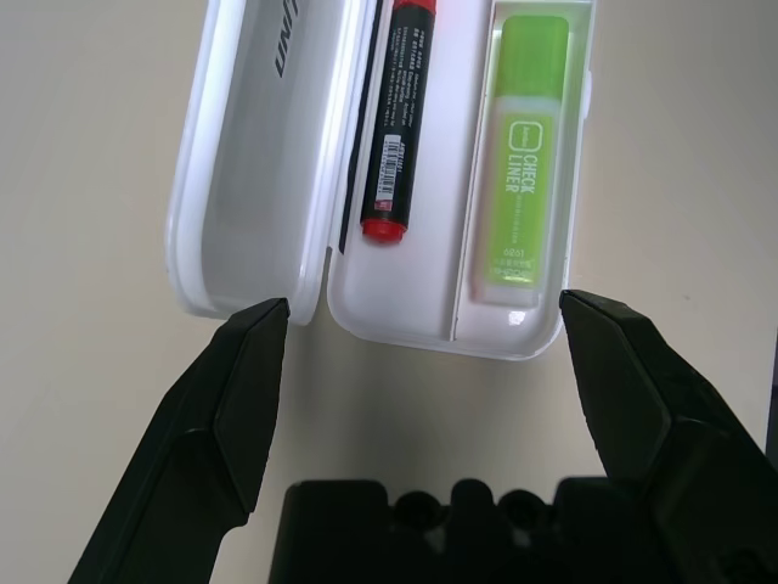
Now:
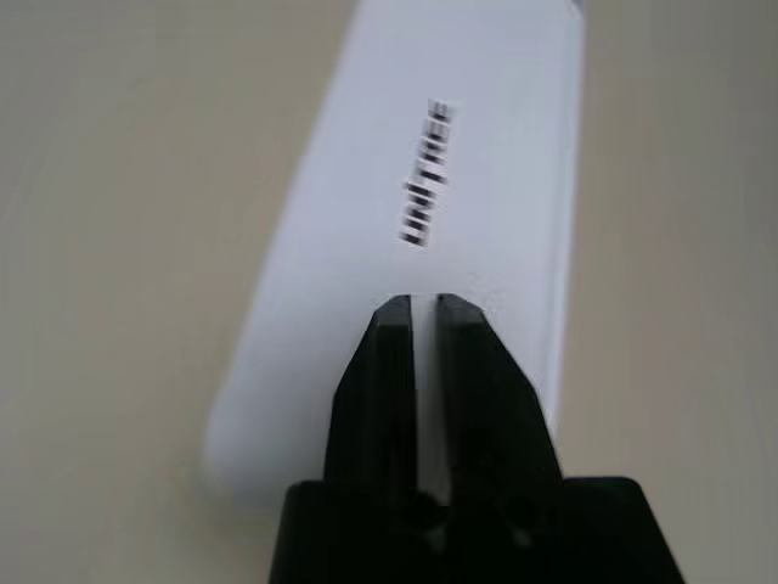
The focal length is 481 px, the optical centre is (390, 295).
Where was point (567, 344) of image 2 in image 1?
[576, 199]
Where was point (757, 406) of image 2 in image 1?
[724, 234]
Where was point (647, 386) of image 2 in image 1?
[639, 226]
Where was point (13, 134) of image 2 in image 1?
[66, 51]
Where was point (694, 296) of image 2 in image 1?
[684, 147]
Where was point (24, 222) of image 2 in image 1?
[107, 137]
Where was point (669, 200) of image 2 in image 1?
[671, 57]
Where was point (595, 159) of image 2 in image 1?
[605, 22]
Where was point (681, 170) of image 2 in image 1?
[686, 25]
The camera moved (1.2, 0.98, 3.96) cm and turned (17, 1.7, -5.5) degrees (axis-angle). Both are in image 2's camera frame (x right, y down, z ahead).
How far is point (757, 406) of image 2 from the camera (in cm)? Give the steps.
Match in image 1: (724, 234)
Lens distortion: small
With the camera's turn undone = (724, 234) rotated by (-17, -1.7, 5.5) degrees = (706, 409)
Shift in x = 706 - 757 = -51 px
Pixels from centre = 706 - 390 = 316 px
Depth = (focal length * move right - pixels from centre * move ahead) / shift = (481 * 1.2 - 316 * 3.96) / (-51) = (577.2 - 1251.36) / (-51) = -674.16 / (-51) = 13.2 cm
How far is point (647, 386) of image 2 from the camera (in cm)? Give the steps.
Match in image 1: (639, 226)
Lens distortion: small
With the camera's turn undone = (639, 226) rotated by (-17, -1.7, 5.5) degrees = (622, 393)
Shift in x = 622 - 647 = -25 px
Pixels from centre = 622 - 390 = 232 px
Depth = (focal length * move right - pixels from centre * move ahead) / shift = (481 * 1.2 - 232 * 3.96) / (-25) = (577.2 - 918.72) / (-25) = -341.52 / (-25) = 13.7 cm
